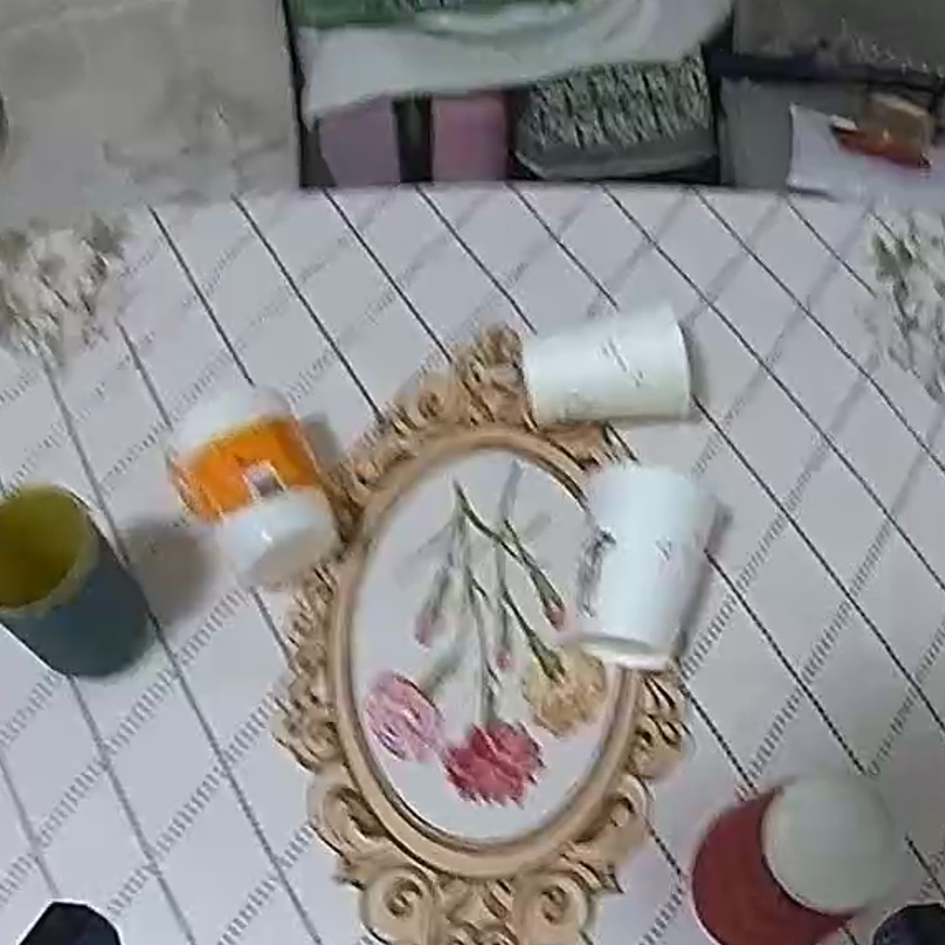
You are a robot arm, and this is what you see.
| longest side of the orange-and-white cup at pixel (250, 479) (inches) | 4.2 |
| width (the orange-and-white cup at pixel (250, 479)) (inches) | 2.7 |
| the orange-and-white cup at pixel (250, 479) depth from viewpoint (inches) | 19.3 |
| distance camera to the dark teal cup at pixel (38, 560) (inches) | 18.4 |
